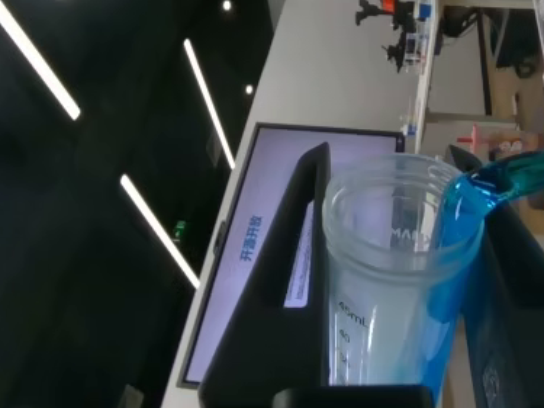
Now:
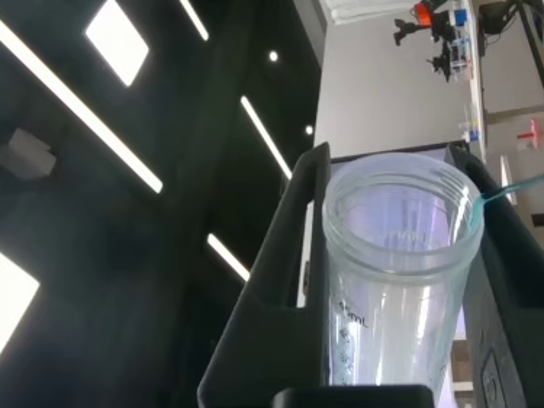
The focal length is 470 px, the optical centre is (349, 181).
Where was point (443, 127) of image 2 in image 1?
[384, 115]
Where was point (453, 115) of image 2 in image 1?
[396, 106]
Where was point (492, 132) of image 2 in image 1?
[429, 131]
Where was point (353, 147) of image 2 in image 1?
[292, 116]
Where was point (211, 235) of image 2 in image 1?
[124, 176]
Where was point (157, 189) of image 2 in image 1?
[73, 115]
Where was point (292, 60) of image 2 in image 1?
[245, 14]
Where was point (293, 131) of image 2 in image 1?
[232, 87]
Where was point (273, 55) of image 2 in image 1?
[226, 5]
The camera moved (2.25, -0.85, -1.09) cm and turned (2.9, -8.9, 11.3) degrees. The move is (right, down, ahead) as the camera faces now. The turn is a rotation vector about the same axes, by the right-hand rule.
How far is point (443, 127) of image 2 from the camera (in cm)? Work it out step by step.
Same point in image 1: (384, 115)
Lens distortion: small
Without the rotation = (384, 115) rotated by (-2.9, 8.9, -11.3) degrees = (446, 125)
Parallax in x = 446 - 443 = 3 px, too small to triangulate
Depth by eye ≈ 388.8 cm
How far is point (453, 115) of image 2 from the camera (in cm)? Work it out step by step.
Same point in image 1: (396, 106)
Lens distortion: small
Without the rotation = (396, 106) rotated by (-2.9, 8.9, -11.3) degrees = (457, 113)
Parallax in x = 457 - 453 = 4 px, too small to triangulate
Depth by eye ≈ 392.8 cm
